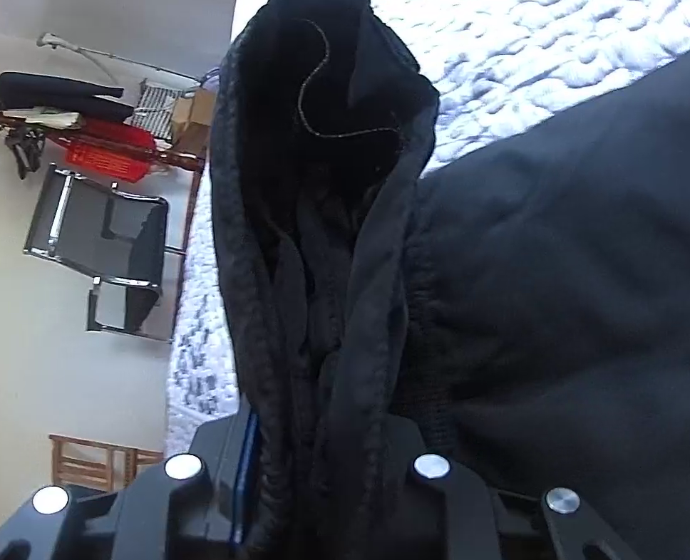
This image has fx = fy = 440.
Depth to the coat rack seen at (55, 125), please. In centimetres, please. Reply in plain English. -> The range from the camera to the coat rack seen at (55, 125) is 162.6 centimeters.
Using depth, how far is the black chair seen at (105, 246) from the coat rack seen at (55, 125)? In centimetres, please. Reply in plain English. -> Going straight from the black chair seen at (105, 246) to the coat rack seen at (55, 125) covers 65.5 centimeters.
How far into the scene is point (506, 285), counting from the camera? In centimetres, please. Reply in plain English. -> The z-distance from the camera to point (506, 285) is 14.0 centimeters.
which is deeper point (206, 97) or point (227, 484)
Reply in plain English. -> Between point (206, 97) and point (227, 484), the one lying at greater depth is point (206, 97).
From where the camera stands, is point (315, 8) or the black chair seen at (105, 246) closer? Reply in plain English. -> Comparing point (315, 8) and the black chair seen at (105, 246), the smaller distance from the camera belongs to point (315, 8).
I'd like the distance from the camera to point (333, 24). In centimetres, please. Reply in plain English. -> The photo places point (333, 24) at a depth of 11.5 centimeters.
